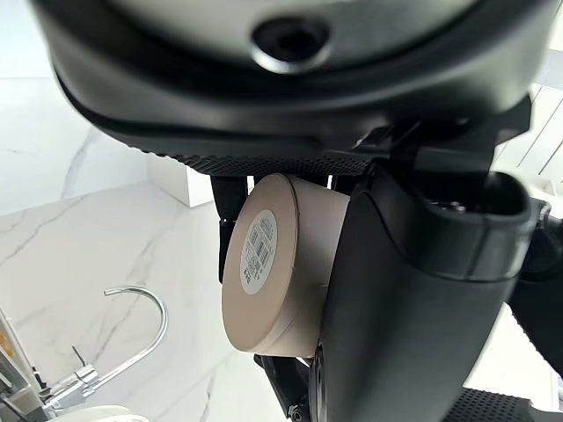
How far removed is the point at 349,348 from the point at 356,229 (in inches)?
1.31

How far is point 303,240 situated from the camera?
88mm

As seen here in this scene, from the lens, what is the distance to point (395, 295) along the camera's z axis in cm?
6.2

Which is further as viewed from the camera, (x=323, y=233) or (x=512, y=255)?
(x=323, y=233)

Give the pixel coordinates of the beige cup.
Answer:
(282,264)

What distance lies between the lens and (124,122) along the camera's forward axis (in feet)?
0.191

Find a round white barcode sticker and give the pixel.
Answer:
[260,251]

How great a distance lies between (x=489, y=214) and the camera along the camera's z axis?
5.1 centimetres

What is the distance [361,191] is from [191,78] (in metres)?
0.046

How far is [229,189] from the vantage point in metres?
0.136

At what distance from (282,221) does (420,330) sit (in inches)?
2.14

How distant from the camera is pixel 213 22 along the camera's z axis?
0.040 m

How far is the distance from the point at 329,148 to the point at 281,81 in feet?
0.069

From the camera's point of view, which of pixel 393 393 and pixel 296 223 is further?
pixel 296 223

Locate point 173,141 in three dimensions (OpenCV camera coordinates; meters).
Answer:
(-0.029, -0.019, 0.063)

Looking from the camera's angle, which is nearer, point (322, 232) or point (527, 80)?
point (527, 80)

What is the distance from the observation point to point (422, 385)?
0.067 metres

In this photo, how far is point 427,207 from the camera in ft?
0.175

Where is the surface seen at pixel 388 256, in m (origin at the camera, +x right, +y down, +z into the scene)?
(0.021, 0.008, 0.061)
